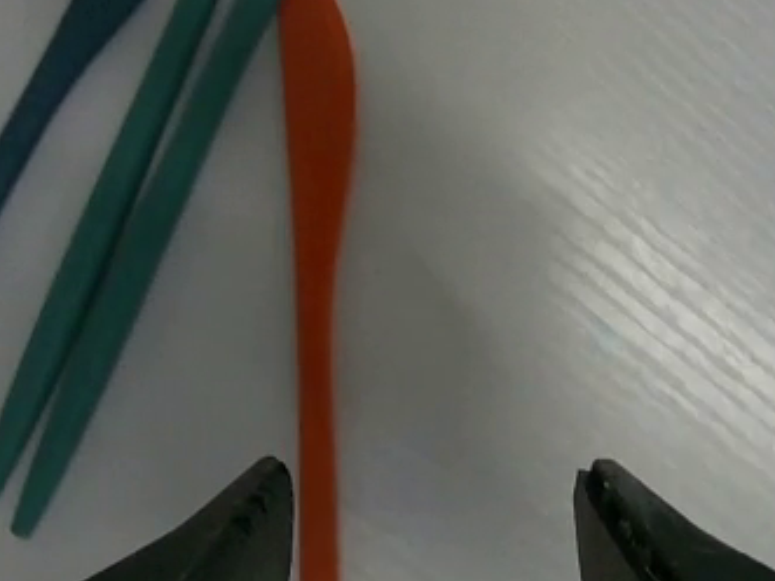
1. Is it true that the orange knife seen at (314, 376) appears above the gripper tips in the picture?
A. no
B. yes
B
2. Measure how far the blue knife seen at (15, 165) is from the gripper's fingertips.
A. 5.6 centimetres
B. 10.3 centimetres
B
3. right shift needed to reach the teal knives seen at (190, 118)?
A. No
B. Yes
A
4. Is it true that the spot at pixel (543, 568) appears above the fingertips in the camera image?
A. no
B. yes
A
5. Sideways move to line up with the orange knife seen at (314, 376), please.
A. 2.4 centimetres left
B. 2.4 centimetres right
A
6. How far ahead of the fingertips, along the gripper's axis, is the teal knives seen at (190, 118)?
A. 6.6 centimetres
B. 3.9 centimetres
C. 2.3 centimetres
A
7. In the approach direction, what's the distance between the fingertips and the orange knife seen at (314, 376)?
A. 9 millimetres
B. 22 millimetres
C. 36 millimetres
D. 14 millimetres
C
